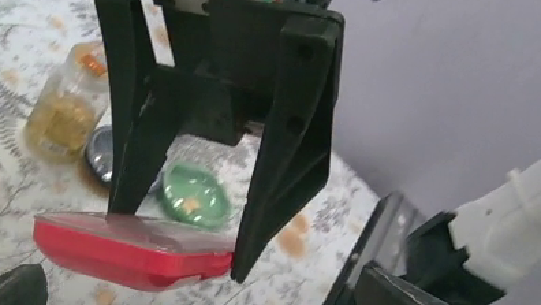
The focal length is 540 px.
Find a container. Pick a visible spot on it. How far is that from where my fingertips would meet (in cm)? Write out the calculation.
Where the fingertips would meet: pixel (201, 279), depth ~ 14.9 cm
Container: pixel (130, 250), depth ~ 19.4 cm
Forward = object depth - fingertip depth = 19.4 - 14.9 = 4.5 cm
Right of the fingertips ~ -2.6 cm
Down from the fingertips ~ -0.5 cm
Straight-line distance = sqrt(forward**2 + right**2 + down**2) = sqrt(4.5**2 + (-2.6)**2 + (-0.5)**2) = 5.2 cm
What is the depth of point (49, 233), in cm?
20.5
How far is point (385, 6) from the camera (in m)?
0.68
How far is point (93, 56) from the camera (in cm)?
40.1
